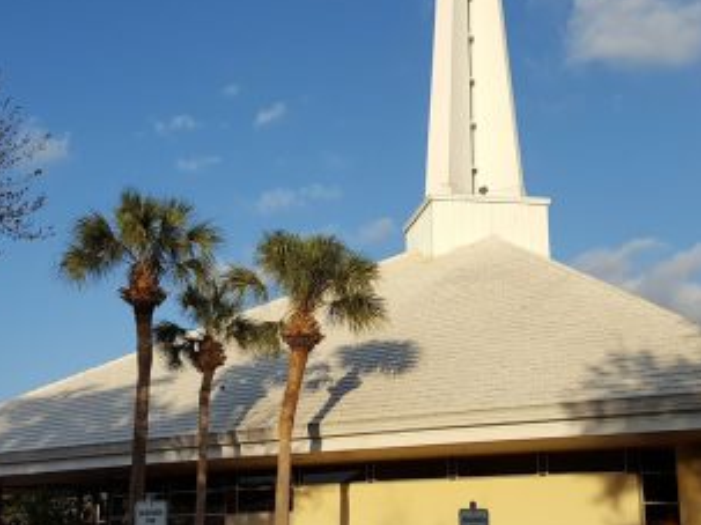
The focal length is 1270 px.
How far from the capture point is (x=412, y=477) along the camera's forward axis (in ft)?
96.4

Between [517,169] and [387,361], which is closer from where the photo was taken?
[387,361]

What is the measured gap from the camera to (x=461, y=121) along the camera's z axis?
43396mm

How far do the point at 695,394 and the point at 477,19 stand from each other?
78.8ft

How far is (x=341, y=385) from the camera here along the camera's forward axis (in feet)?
99.1

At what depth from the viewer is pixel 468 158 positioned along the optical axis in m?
42.9

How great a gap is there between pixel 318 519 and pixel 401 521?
2.29 metres

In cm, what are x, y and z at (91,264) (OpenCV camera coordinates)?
(-521, 5, 2539)

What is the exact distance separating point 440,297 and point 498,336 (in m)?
4.67

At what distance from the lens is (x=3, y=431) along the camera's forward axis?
114 ft

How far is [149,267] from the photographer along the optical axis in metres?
25.6

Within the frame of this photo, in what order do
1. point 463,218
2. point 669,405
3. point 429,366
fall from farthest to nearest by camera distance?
point 463,218
point 429,366
point 669,405

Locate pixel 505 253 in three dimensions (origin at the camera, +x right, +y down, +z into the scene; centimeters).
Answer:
(447, -27, 3692)

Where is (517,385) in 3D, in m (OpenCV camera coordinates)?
(3.44, 2.54, 26.49)

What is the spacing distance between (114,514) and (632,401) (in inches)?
664

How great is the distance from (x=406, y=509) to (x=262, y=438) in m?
3.76

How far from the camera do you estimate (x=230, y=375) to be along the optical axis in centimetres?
3352

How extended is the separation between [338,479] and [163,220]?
8.41 m

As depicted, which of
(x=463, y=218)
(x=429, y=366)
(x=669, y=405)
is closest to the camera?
(x=669, y=405)

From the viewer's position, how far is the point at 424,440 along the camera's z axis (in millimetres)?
26612

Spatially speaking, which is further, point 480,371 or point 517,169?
point 517,169

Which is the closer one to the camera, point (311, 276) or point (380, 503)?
point (311, 276)

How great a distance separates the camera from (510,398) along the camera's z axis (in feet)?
84.5
